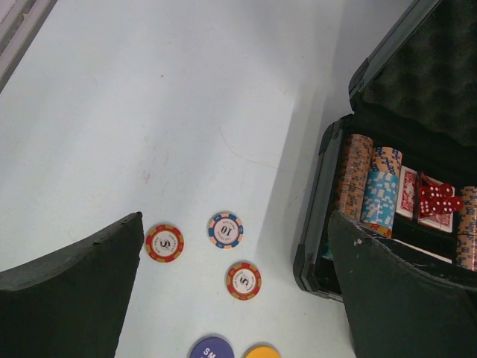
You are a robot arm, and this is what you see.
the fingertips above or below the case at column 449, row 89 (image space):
below
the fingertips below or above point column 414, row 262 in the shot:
above
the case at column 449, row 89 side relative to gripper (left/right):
right
